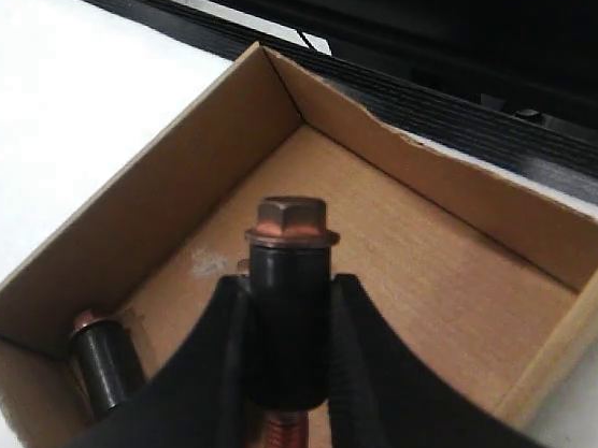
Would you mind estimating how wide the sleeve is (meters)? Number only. 0.016
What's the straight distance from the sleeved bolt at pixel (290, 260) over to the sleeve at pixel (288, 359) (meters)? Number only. 0.020
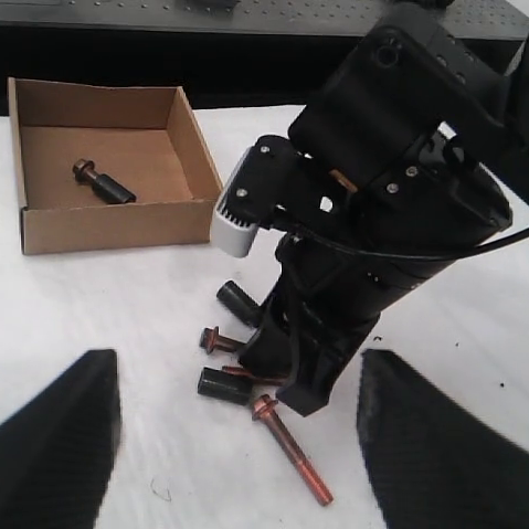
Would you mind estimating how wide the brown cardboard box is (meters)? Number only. 0.153
